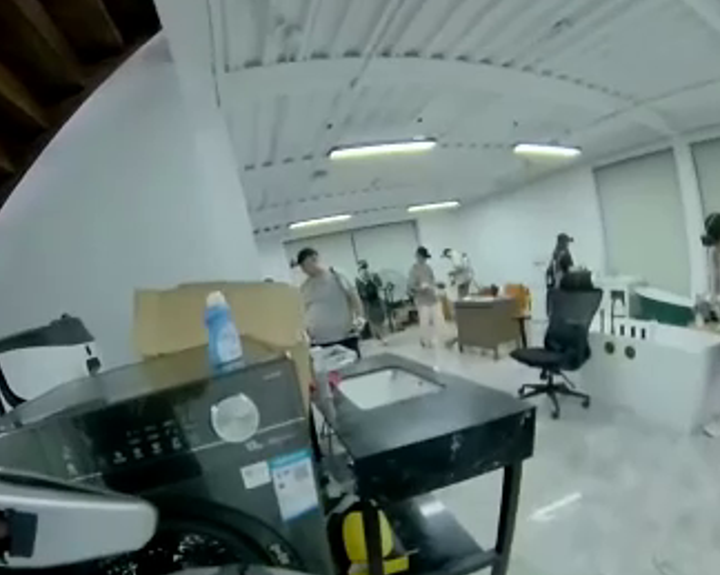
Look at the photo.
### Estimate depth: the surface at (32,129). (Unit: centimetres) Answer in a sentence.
From the lens, the surface at (32,129) is about 113.6 cm away.

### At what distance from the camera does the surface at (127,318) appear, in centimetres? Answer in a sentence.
The estimated depth of the surface at (127,318) from the camera is 132.1 cm.

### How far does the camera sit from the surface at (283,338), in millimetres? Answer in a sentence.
The surface at (283,338) sits 999 mm from the camera.

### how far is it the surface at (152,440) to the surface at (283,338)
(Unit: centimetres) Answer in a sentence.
A string stretched from the surface at (152,440) to the surface at (283,338) would measure 66.4 cm.

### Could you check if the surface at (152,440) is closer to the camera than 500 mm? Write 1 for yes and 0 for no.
1

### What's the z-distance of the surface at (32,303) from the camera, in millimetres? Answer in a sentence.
Measured from the camera, the surface at (32,303) is 1145 mm away.

